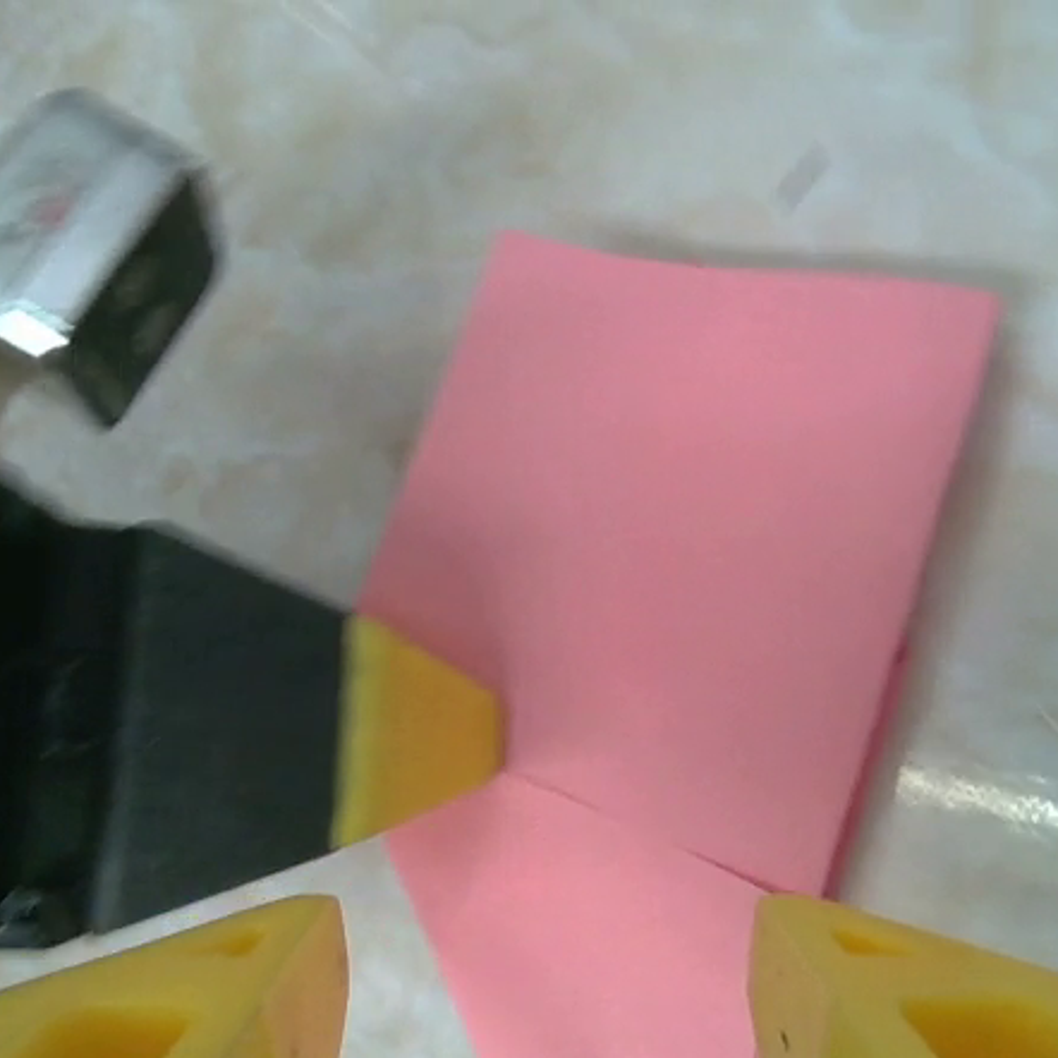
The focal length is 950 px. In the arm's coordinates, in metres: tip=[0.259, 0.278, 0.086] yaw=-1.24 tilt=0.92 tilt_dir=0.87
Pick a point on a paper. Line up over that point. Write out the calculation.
Paper: pixel (657, 532)
Where the gripper would land: (812, 913)
Offset right in the picture ≈ -0.021 m
Offset up in the picture ≈ 0.068 m
Picture right, in the arm's axes = (cos(yaw), sin(yaw)) = (cos(-1.24), sin(-1.24)) = (0.325, -0.946)
Picture up, in the arm's axes = (-sin(yaw), cos(yaw)) = (0.946, 0.325)
Move = offset right × picture right + offset up × picture up = -0.021 × (0.325, -0.946) + 0.068 × (0.946, 0.325) = (0.058, 0.042) m
New position = tip + move = (0.259, 0.278) + (0.058, 0.042) = (0.317, 0.320) m
Length of the move = √(0.058² + 0.042²) = 0.072 m
Lined up before moving (within 0.02 m)? 0.072 ≥ 0.02, so no
